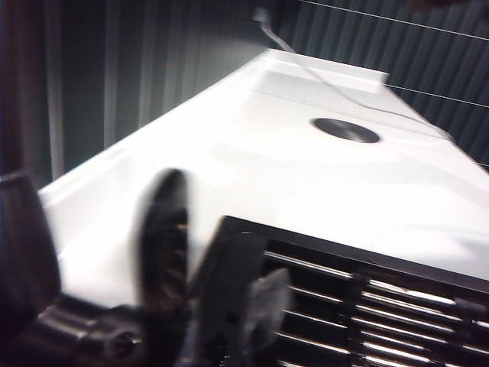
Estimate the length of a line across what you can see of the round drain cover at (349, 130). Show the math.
Actual size ≈ 15.6 cm
Edges: (311, 121), (379, 138)
Apparent size = √((379 - 311)² + (138 - 121)²) = 70 px
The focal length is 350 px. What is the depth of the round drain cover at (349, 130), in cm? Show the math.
Distance from the camera = focal length × actual size / apparent size = 350 × 15.6 / 70 = 78.0 cm
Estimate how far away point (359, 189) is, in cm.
51.2
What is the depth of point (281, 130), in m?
0.708
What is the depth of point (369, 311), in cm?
34.2
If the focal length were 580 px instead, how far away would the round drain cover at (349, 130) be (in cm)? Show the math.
Distance from the camera = focal length × actual size / apparent size = 580 × 15.6 / 70 = 129.3 cm
